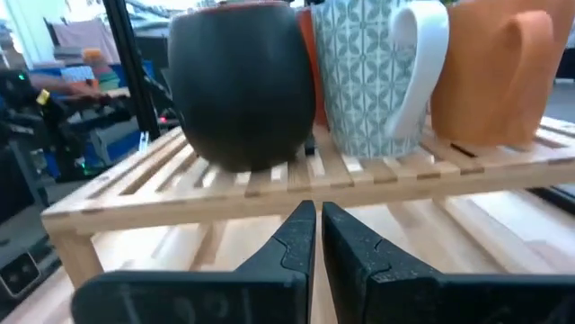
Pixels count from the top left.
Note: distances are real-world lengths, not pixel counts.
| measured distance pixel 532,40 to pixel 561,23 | 5.1 cm |
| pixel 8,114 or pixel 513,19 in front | Pixel 513,19 |
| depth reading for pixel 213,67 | 17.3 cm |
